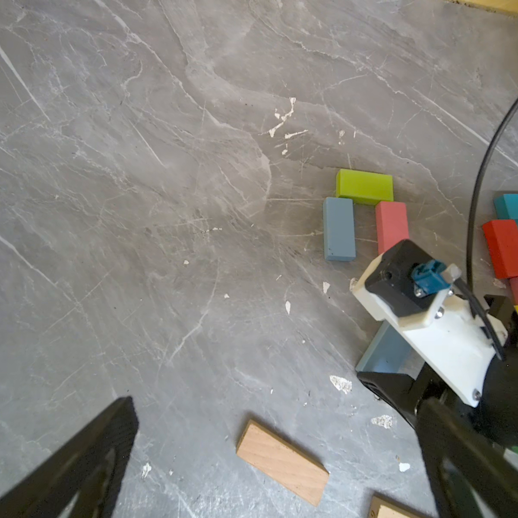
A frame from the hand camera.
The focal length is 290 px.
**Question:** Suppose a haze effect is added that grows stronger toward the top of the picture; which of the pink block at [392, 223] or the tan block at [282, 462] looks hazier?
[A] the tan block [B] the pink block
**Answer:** B

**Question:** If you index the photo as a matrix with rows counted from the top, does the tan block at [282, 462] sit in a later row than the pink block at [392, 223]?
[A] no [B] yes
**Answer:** B

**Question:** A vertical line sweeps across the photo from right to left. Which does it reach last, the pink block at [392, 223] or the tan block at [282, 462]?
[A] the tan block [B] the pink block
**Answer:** A

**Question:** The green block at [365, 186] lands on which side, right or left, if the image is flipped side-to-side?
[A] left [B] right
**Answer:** A

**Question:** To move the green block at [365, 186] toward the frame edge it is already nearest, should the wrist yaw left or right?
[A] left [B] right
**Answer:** A

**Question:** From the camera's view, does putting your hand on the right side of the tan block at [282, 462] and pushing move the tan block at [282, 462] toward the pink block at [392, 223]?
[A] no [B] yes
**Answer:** A

